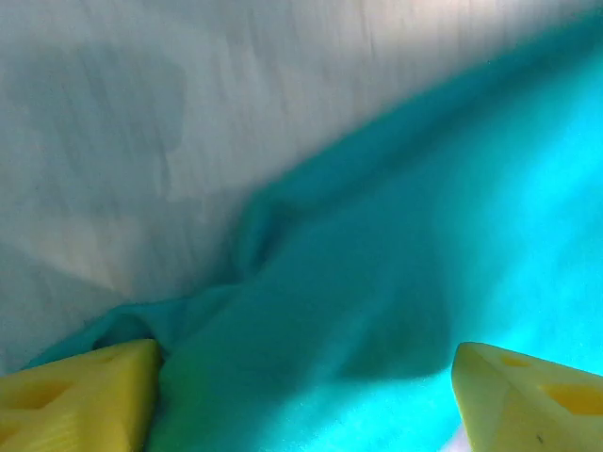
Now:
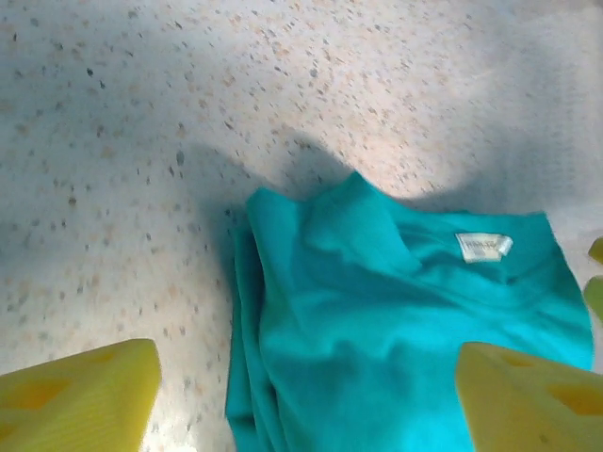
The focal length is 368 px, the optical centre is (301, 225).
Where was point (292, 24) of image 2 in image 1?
out of view
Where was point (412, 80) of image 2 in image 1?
out of view
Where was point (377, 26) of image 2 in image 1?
out of view
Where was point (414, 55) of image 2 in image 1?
out of view
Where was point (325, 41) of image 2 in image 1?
out of view
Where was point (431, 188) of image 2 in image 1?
out of view
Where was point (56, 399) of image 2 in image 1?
on the gripper
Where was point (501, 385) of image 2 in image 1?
on the gripper
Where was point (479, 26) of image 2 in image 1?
out of view
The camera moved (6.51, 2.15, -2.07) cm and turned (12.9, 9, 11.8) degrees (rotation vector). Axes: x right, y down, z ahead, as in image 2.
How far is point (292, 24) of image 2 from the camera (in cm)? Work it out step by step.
Match in image 1: out of view, so can't triangulate
Depth by eye ≈ 17.9 cm
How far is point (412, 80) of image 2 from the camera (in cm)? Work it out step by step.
Match in image 1: out of view, so can't triangulate
Depth by eye ≈ 23.4 cm
